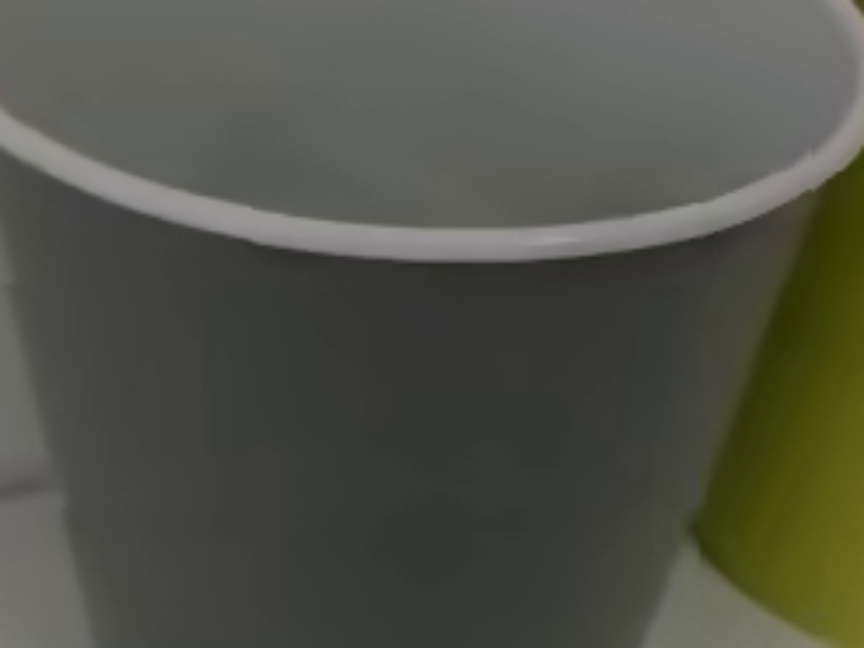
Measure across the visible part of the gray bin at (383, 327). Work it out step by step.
True size: about 17.4 cm
Edges: (51, 448), (797, 232)
Size in pixels = sqrt((797 - 51)^2 + (448 - 232)^2) = 777 px
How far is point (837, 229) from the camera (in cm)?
38.0
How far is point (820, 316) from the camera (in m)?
0.40
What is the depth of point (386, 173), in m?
0.43
